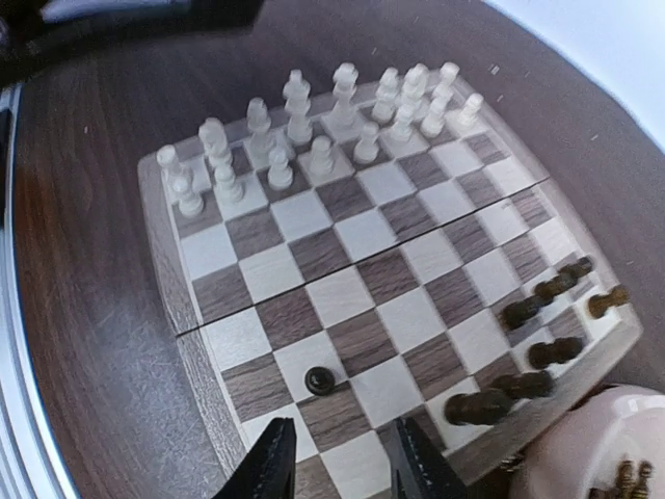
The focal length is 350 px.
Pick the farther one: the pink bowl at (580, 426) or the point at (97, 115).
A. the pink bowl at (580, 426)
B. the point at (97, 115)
B.
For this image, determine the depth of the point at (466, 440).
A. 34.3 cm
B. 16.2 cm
B.
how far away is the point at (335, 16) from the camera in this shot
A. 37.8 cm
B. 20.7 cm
A.
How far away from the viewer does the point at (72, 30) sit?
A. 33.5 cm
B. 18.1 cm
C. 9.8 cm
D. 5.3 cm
D.
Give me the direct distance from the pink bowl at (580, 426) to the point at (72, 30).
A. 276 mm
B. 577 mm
A.
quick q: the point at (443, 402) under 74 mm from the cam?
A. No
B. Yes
A.
